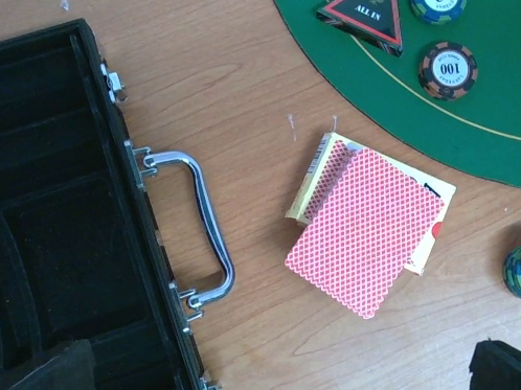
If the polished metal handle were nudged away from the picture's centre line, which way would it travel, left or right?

left

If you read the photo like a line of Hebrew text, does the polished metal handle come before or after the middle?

after

